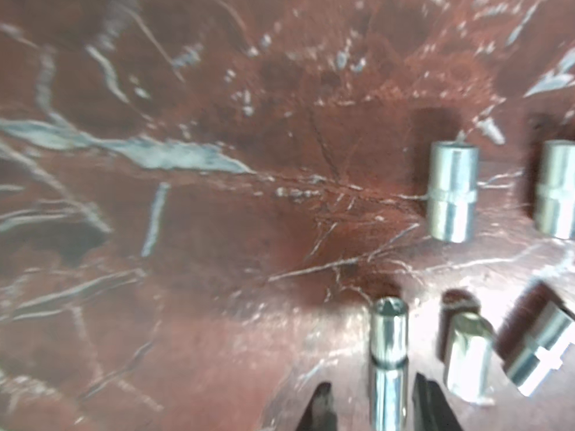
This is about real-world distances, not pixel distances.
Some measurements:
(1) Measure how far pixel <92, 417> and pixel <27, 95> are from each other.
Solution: 9.3cm
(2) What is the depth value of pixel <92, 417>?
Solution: 14.6cm
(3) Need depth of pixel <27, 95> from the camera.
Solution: 11.8cm
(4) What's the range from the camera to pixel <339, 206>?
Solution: 11.1cm
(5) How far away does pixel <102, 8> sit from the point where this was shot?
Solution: 10.7cm
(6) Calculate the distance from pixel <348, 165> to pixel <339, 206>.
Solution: 1.2cm
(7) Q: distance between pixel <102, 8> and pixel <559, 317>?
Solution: 14.4cm
